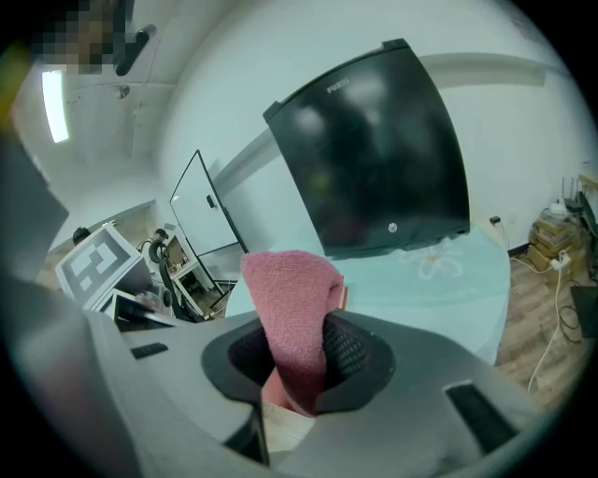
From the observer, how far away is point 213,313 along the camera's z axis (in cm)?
172.6

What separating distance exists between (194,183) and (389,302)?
1565 millimetres

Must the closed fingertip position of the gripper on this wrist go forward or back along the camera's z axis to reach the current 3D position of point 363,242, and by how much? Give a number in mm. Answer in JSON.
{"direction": "forward", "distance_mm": 237}

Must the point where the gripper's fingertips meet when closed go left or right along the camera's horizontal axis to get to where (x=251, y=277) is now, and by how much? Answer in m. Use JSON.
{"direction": "left", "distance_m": 0.021}

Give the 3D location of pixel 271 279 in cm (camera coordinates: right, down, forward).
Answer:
(-1.6, 2.4, 7.7)

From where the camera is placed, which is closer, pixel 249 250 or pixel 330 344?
pixel 330 344

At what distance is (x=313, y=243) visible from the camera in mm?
625

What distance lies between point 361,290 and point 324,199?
22.9 cm

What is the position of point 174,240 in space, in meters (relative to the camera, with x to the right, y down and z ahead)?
(-2.759, 0.069, 2.514)

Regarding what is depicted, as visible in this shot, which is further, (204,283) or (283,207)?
(204,283)

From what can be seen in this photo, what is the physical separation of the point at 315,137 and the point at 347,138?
7.2 centimetres

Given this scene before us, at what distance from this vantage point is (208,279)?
7.769ft

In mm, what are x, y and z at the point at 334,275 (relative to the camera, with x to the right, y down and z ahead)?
(23, 26, 91)

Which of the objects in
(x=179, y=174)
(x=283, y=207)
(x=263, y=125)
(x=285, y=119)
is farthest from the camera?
(x=179, y=174)

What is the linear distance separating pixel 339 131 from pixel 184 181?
5.283ft

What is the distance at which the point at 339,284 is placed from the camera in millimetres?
98

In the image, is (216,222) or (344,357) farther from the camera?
(216,222)

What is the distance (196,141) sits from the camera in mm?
1070

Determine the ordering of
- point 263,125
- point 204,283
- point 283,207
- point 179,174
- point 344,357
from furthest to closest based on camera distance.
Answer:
point 204,283 > point 179,174 > point 283,207 > point 263,125 > point 344,357

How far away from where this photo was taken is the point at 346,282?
12.36 inches

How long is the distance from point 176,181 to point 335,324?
2.43 metres

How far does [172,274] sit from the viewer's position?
166.5cm

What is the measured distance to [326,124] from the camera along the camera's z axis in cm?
25.6

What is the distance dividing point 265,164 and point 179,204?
1264 mm

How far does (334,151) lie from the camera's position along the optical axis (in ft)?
0.92

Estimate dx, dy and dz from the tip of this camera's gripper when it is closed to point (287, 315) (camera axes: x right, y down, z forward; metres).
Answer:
(0.000, -0.010, -0.034)

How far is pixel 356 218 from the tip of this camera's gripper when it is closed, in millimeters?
280
